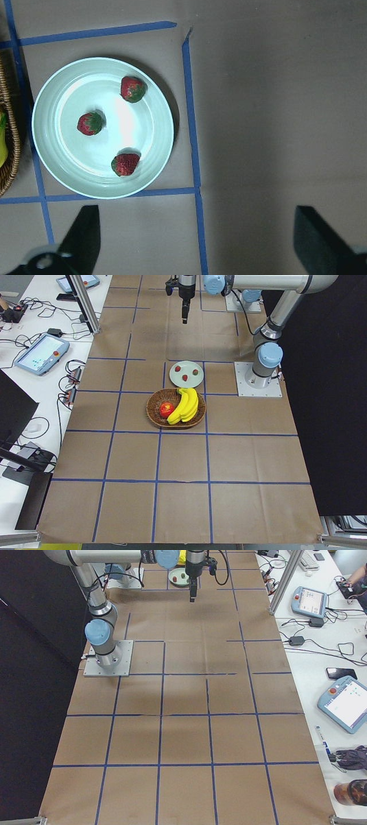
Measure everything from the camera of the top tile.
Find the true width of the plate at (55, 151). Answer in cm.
About 19.7 cm.
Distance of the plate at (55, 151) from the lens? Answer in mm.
About 464 mm.
